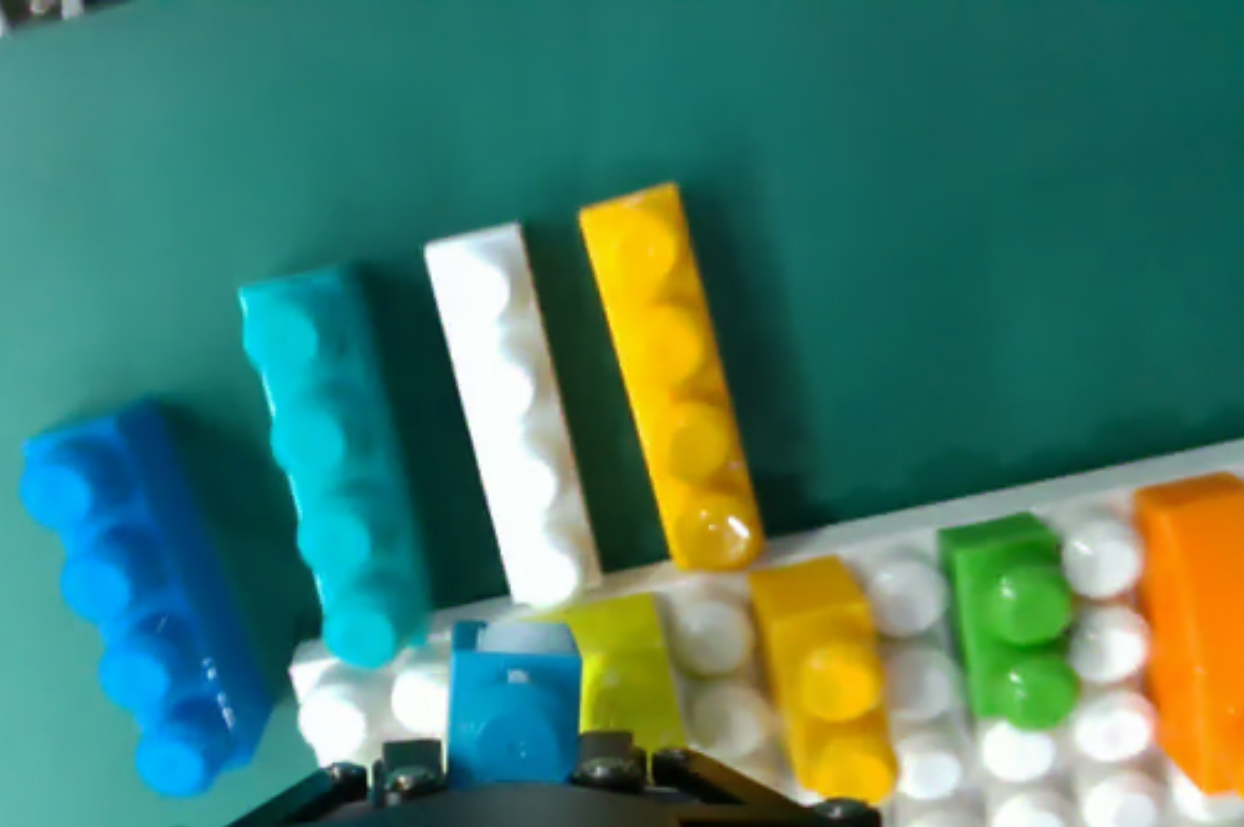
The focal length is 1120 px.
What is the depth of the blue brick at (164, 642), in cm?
35.7
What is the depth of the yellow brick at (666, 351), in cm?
36.5
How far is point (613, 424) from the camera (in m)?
0.394
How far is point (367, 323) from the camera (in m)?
0.374
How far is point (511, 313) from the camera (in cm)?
34.9
